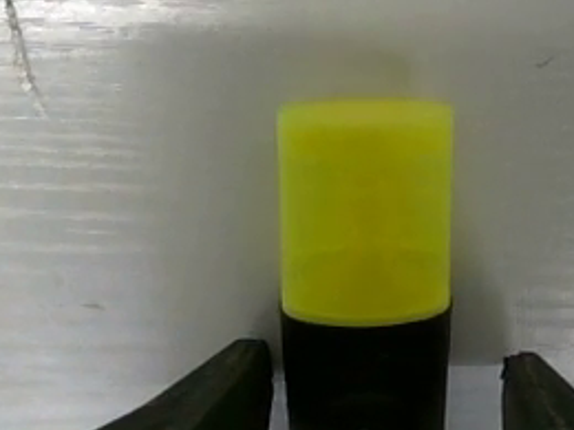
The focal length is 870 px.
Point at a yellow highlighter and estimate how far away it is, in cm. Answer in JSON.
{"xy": [363, 162], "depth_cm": 12.0}
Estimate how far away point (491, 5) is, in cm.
13.2
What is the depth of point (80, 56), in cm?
12.8
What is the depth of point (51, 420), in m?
0.151
